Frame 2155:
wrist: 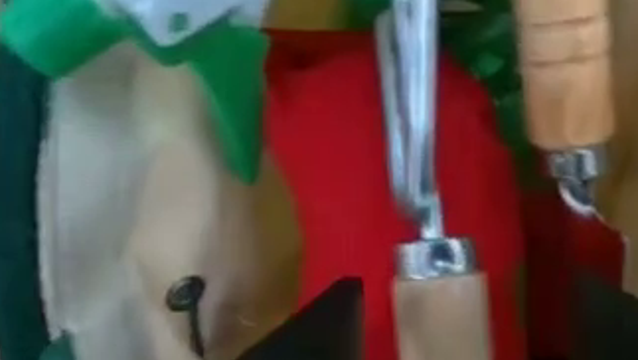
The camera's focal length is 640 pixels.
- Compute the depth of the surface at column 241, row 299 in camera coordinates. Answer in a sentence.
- The depth is 15.5cm.
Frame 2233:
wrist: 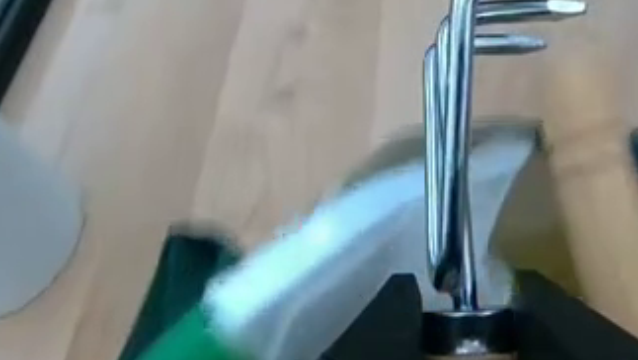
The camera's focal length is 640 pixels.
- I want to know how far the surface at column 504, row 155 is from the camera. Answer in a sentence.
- The depth is 13.3cm.
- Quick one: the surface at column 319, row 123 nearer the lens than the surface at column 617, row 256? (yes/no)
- no
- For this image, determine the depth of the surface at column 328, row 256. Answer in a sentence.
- That's 11.6cm.
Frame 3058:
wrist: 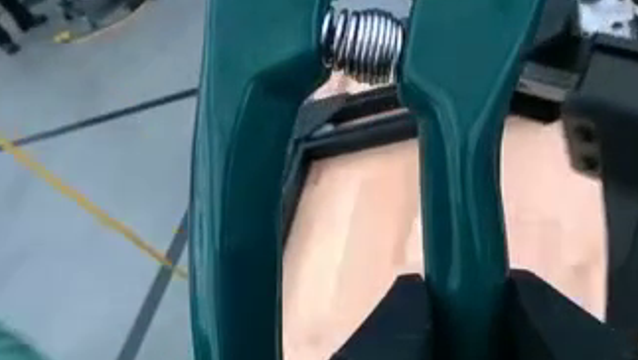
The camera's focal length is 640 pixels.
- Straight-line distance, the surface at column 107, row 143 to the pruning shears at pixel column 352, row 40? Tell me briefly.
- Just about 320.1cm.
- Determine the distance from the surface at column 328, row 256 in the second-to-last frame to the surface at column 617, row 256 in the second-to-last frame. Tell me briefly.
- Roughly 5.5cm.
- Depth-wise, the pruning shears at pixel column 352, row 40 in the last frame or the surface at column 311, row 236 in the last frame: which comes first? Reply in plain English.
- The pruning shears at pixel column 352, row 40 in the last frame, I think.
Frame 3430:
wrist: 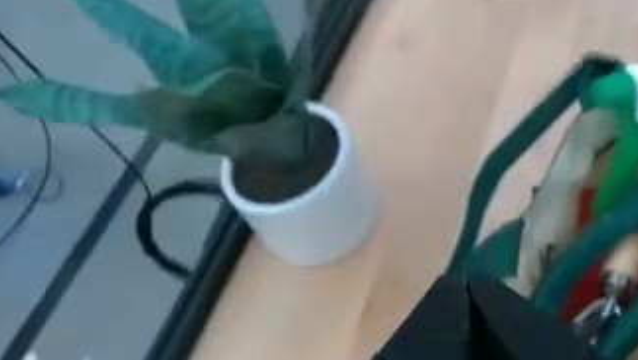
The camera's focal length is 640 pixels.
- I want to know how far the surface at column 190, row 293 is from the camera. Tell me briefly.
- Somewhere near 46.7cm.
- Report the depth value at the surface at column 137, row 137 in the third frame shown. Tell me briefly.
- About 304.2cm.
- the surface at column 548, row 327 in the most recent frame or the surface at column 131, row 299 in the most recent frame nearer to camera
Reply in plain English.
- Looks like the surface at column 548, row 327 in the most recent frame.
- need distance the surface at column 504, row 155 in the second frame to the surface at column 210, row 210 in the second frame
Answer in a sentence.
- It's about 22.7cm.
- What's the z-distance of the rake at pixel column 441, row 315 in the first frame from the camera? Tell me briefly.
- Around 10.7cm.
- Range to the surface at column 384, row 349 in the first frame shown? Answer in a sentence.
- I'd say 12.6cm.
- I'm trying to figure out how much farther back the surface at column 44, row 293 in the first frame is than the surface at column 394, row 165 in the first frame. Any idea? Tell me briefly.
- 2.1cm behind.
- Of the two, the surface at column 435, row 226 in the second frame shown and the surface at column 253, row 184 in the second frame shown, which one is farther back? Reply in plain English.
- Farther: the surface at column 253, row 184 in the second frame shown
